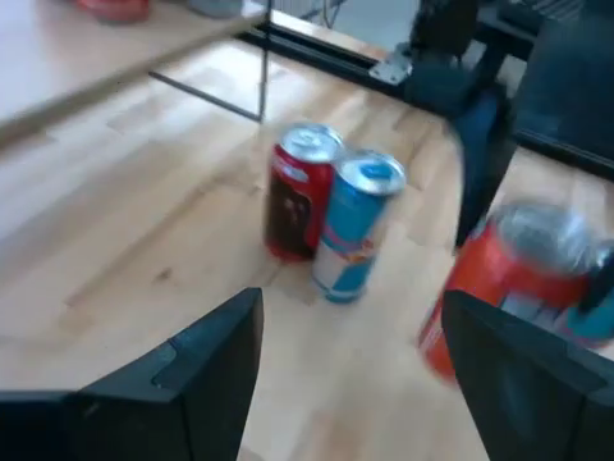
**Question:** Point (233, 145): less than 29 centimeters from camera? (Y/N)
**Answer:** N

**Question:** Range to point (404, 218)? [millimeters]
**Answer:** Around 477 millimeters.

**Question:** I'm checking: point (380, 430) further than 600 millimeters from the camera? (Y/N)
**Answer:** N

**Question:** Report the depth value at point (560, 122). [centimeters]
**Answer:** Point (560, 122) sits about 15.0 centimeters away.

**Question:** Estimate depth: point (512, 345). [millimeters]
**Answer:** 73 millimeters or so.

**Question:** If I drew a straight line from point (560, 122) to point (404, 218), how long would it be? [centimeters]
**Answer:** About 32.8 centimeters.

